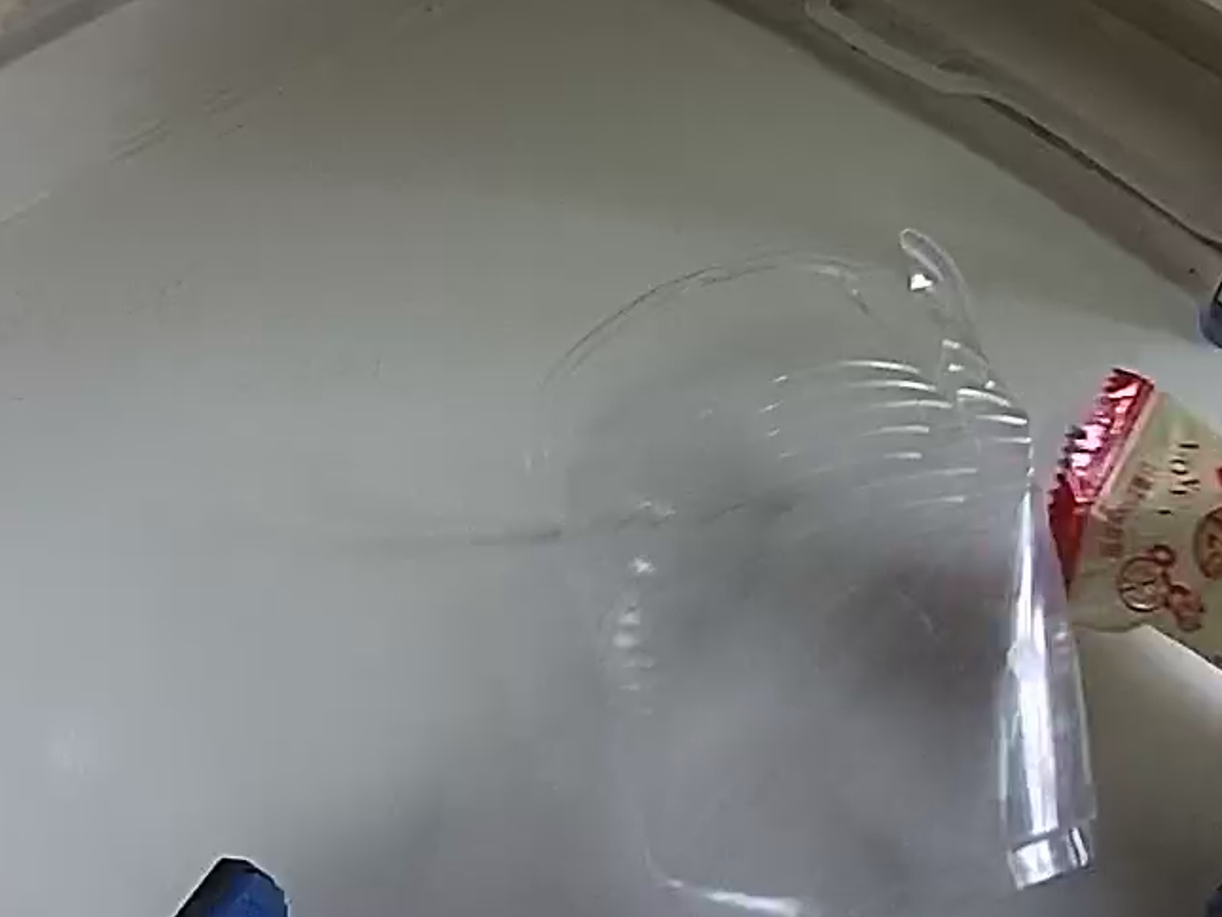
Input: Which horizontal direction in the frame leads the cup to the steel rack at <1025, 55>?
Output: right
Input: I'm curious, is the cup narrower than 100mm? Write 1 for yes and 0 for no.
Output: 1
Input: As the frame is displayed, does the cup sit down or up from the steel rack at <1025, 55>?
Output: down
Input: Okay, so there's the steel rack at <1025, 55>. Is the cup farther from the camera than that, or closer?
Output: closer
